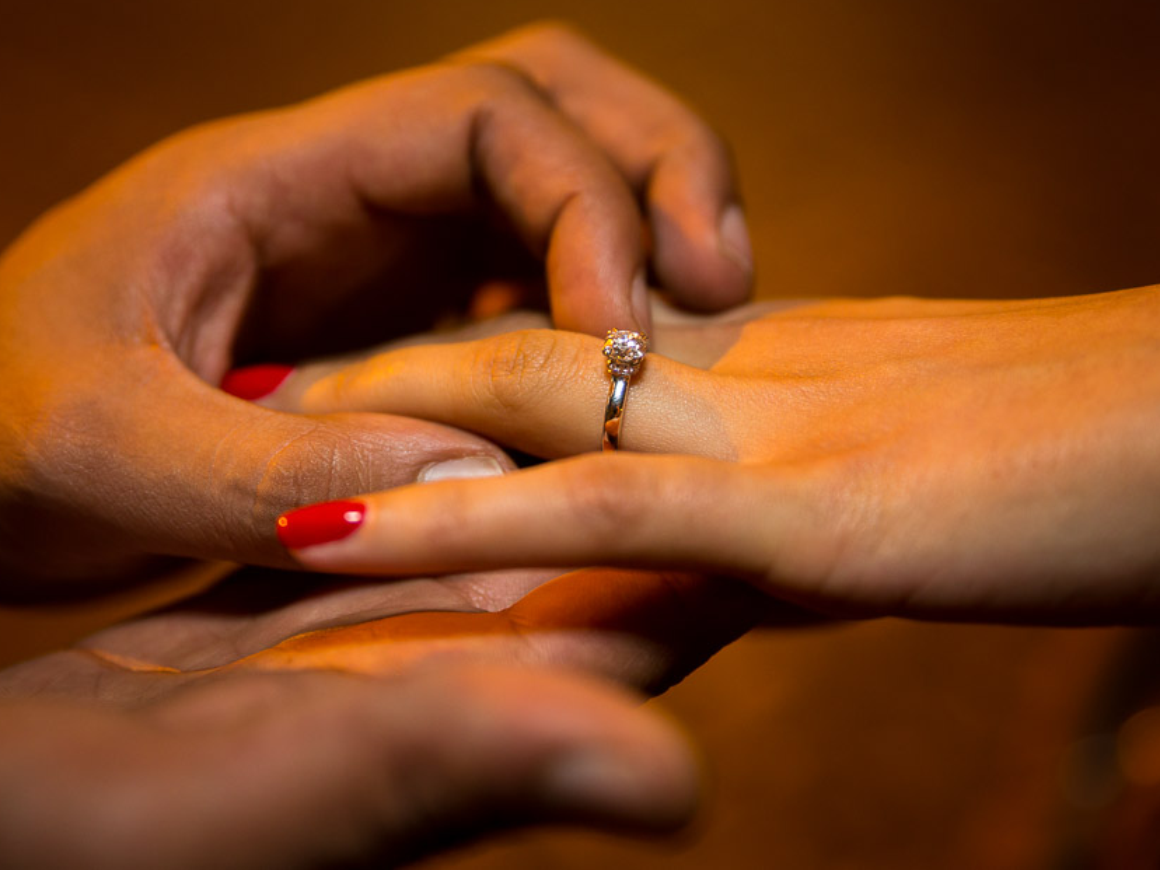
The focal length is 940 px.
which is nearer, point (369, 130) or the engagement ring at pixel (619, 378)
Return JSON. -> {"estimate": "engagement ring at pixel (619, 378)"}
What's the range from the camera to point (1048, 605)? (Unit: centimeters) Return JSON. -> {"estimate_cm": 10}
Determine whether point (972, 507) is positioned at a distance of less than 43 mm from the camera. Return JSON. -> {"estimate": false}
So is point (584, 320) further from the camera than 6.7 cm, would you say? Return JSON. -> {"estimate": true}
